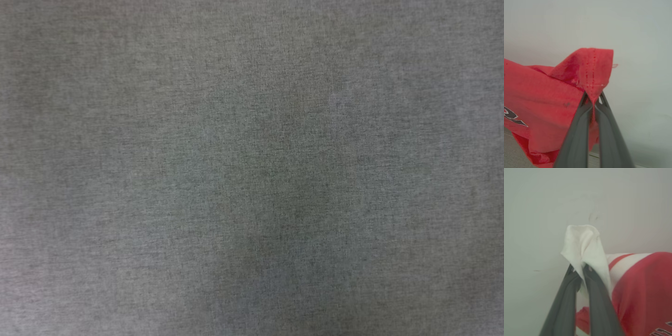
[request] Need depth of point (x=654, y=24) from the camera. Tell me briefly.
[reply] The range from the camera to point (x=654, y=24) is 7.1 in.
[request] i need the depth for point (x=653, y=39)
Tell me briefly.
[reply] The distance from the camera to point (x=653, y=39) is 7.6 in.
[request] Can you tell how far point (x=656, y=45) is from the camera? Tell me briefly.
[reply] The image puts point (x=656, y=45) at a depth of 7.8 in.
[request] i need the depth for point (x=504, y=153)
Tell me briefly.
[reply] Measured from the camera, point (x=504, y=153) is 10.1 in away.
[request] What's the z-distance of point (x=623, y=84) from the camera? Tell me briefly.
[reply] The distance from the camera to point (x=623, y=84) is 10.2 in.
